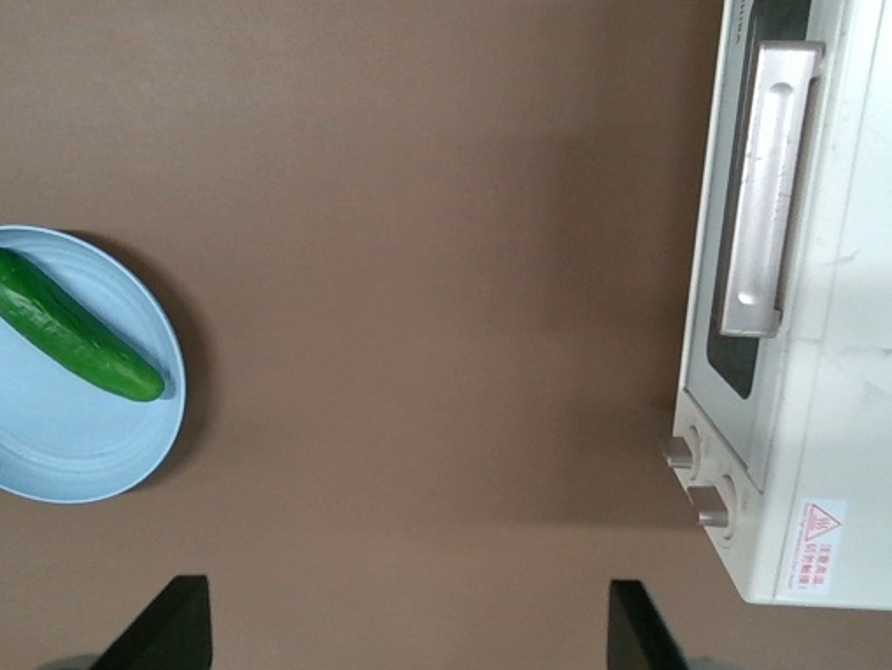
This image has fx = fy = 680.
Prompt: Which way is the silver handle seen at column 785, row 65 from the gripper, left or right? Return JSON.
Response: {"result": "right"}

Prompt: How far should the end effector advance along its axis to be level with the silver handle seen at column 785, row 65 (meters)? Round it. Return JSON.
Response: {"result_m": 0.16}

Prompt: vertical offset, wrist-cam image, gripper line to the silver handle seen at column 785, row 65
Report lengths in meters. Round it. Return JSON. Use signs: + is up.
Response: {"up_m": 0.16}

